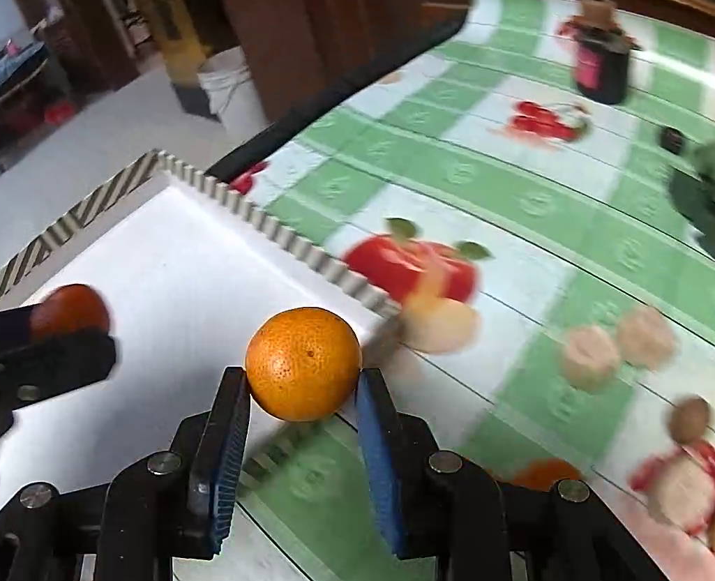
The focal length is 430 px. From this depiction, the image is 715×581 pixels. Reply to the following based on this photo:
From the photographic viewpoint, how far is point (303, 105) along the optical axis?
361 millimetres

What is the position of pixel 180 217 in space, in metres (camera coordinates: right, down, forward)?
(-0.122, -0.050, 0.278)

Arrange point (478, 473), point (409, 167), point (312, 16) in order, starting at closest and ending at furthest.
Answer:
1. point (478, 473)
2. point (409, 167)
3. point (312, 16)

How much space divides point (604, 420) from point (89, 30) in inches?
151.08

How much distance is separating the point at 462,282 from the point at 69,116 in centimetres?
384.0

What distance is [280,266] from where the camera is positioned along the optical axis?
0.235 m

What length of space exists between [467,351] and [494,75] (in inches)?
11.70

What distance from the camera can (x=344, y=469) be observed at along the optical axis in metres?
0.174

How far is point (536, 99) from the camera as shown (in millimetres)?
329

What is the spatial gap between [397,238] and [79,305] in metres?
0.176

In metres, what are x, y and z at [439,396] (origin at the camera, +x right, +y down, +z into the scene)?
(0.038, 0.048, 0.188)

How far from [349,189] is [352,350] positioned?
18.7 cm

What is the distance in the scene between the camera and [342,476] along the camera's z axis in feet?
0.563

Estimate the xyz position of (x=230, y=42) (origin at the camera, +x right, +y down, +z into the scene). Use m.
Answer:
(-0.569, -1.184, 1.733)

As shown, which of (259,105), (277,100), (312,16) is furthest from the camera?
(259,105)

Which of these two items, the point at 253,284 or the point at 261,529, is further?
the point at 253,284

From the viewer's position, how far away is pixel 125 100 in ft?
8.684

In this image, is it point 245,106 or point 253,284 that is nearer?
point 253,284

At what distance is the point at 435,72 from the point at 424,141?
12.5cm

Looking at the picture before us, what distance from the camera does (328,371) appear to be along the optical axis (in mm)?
114

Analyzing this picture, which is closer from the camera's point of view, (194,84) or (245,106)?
(245,106)

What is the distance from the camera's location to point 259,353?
0.381 ft

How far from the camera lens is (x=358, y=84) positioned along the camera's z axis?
1.222ft
